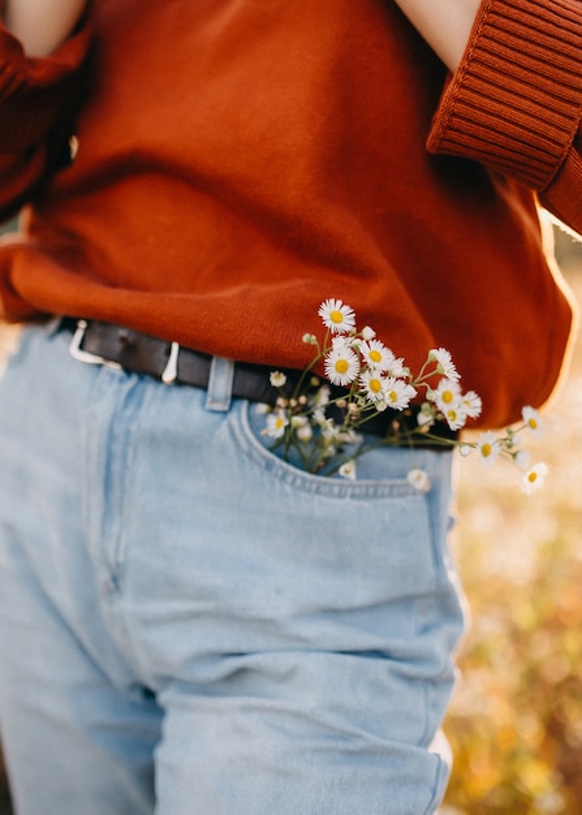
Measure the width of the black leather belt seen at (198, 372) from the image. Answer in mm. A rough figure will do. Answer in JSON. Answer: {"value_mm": 25}
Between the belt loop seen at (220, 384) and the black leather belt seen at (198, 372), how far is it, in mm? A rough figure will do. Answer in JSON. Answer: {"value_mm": 24}
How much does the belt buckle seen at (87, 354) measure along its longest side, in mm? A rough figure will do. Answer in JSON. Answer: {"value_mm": 46}
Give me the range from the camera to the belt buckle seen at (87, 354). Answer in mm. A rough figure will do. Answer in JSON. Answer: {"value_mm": 1098}
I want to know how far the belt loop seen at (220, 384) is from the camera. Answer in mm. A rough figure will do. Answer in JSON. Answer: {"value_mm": 1037}
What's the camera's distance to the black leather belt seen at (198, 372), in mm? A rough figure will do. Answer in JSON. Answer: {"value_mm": 1049}
